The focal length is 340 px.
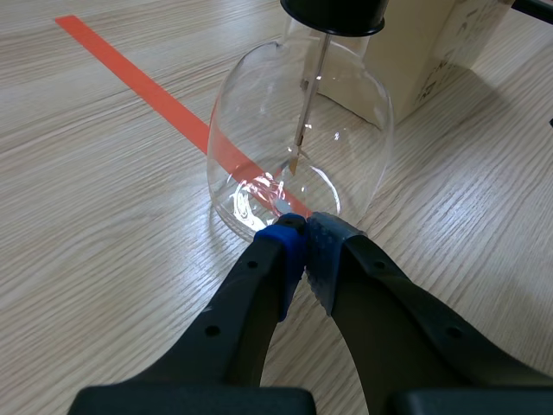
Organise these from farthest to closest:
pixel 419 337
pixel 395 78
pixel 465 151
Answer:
pixel 465 151, pixel 395 78, pixel 419 337

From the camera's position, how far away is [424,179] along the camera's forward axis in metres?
0.248

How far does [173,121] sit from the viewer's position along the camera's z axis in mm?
252

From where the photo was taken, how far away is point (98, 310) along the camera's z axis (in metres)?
0.163

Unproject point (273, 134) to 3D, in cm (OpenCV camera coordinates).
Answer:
(-0.3, -3.5, 14.6)

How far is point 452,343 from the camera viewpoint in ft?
0.207

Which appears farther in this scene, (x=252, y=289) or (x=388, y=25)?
(x=388, y=25)

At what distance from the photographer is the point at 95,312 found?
0.163 meters

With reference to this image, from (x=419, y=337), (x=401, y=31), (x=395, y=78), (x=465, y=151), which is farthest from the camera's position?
(x=465, y=151)

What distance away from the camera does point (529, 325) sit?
0.187 m

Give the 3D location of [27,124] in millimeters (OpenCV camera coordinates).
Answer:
(-174, -63, 232)

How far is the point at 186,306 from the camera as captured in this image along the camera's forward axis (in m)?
0.170

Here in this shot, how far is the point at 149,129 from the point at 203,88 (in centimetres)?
6.4

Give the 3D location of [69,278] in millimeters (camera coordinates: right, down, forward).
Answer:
(-106, 32, 171)

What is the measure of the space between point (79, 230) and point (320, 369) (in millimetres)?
149

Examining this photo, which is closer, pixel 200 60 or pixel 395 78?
pixel 395 78

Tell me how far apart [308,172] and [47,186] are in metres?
0.159

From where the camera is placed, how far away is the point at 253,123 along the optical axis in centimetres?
14.7

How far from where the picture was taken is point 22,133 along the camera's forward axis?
0.740 ft

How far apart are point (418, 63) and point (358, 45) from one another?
0.430ft

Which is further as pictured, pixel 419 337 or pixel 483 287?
pixel 483 287

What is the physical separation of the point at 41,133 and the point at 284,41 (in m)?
0.189

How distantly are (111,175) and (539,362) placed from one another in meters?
0.265
